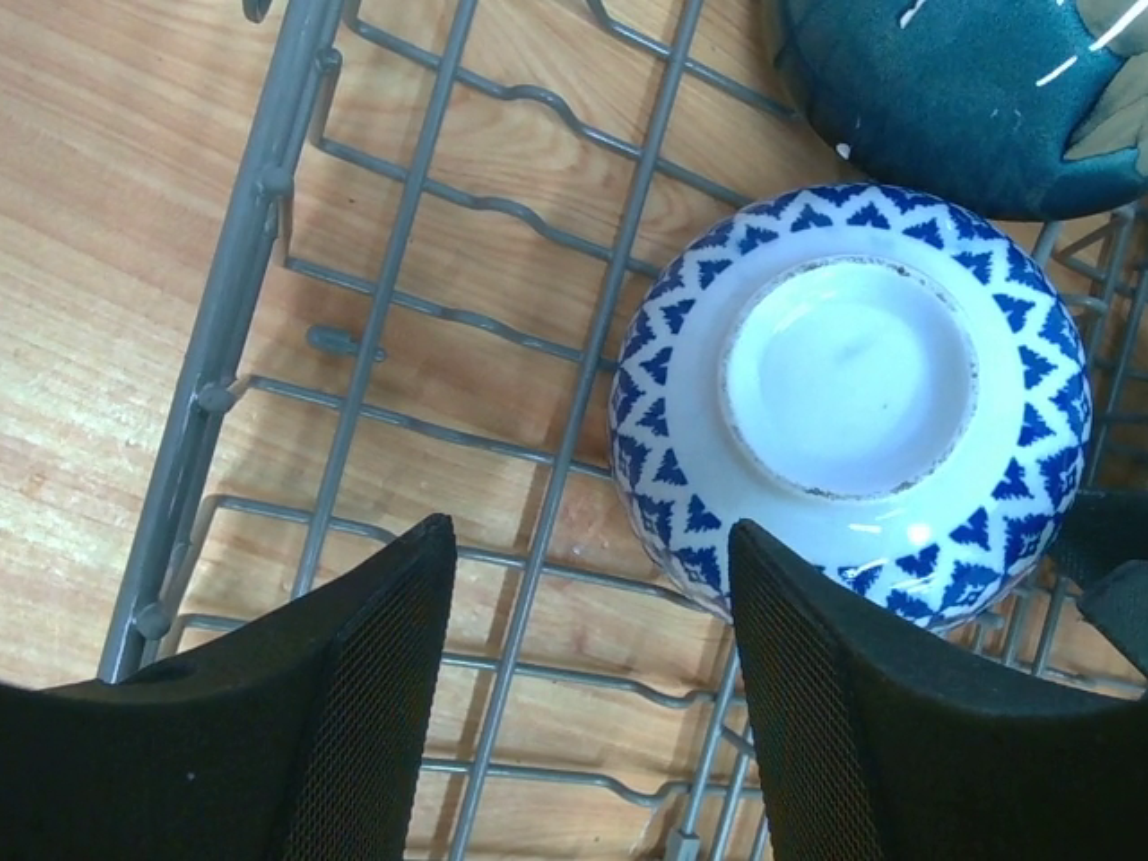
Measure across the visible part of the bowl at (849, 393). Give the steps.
Physical size ≈ 9.6 cm
Edge pixels: (613, 389), (1089, 418)
Apparent size = sqrt((1089 - 613)^2 + (418 - 389)^2) = 477 px
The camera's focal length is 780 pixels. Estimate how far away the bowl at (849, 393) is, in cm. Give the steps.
Depth = focal length * physical size / apparent size = 780 * 9.6 / 477 = 15.7 cm
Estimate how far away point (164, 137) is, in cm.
17.4
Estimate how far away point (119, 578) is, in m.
0.180
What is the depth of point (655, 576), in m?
0.230
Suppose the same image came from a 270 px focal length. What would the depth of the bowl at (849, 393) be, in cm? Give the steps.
Depth = focal length * physical size / apparent size = 270 * 9.6 / 477 = 5.4 cm
